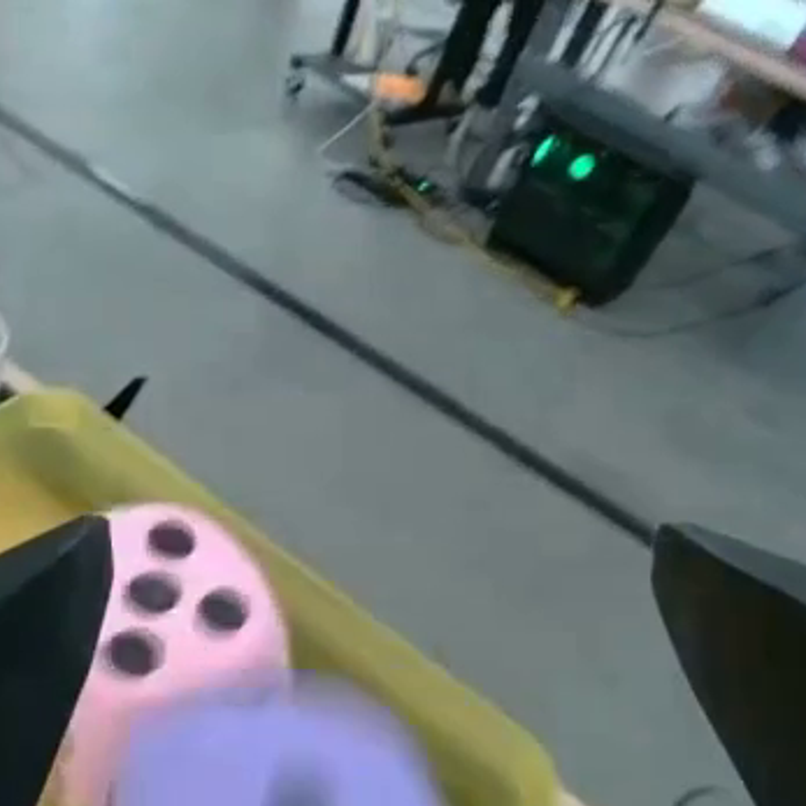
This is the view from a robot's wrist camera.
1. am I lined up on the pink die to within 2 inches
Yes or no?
No
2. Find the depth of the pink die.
About 9.5 inches
